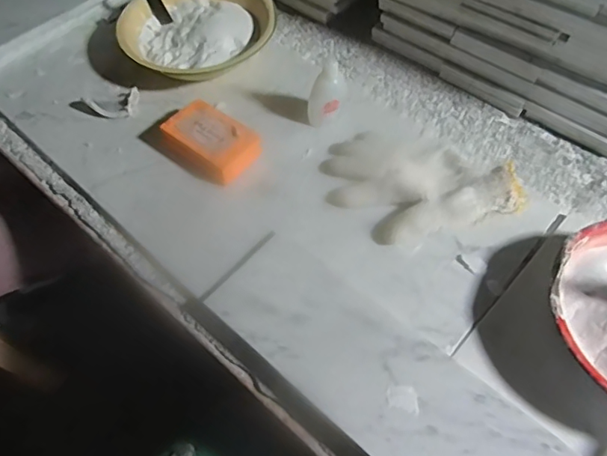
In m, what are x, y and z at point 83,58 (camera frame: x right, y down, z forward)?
(-0.282, -0.216, 0.627)

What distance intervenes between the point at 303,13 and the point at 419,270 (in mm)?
405

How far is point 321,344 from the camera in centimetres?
42.8

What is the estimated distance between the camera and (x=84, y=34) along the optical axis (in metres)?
0.66

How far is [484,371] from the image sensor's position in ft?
1.42

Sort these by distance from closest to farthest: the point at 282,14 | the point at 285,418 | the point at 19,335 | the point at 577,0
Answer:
the point at 285,418 < the point at 577,0 < the point at 282,14 < the point at 19,335

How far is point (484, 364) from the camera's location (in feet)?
1.43

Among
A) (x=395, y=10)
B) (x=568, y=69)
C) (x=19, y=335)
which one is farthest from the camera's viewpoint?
(x=19, y=335)

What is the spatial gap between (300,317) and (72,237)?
1.262ft

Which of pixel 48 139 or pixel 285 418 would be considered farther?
pixel 48 139

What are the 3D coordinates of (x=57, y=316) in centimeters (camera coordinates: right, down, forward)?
(-45.9, 16.2, 92.3)

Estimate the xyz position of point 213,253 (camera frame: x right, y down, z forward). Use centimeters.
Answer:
(-8.5, 2.3, 47.4)

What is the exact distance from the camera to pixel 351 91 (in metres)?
0.61

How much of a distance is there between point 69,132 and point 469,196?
1.428ft

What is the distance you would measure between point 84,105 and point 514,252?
482 millimetres

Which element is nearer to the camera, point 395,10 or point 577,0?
point 577,0

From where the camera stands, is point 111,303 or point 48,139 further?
point 111,303

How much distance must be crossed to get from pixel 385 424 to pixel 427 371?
54 mm

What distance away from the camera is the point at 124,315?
3.200 ft

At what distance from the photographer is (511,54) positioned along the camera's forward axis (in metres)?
0.56

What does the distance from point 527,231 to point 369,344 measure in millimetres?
195

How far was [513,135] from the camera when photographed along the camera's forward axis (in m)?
0.58

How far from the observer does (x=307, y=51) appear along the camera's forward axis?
65.8 centimetres
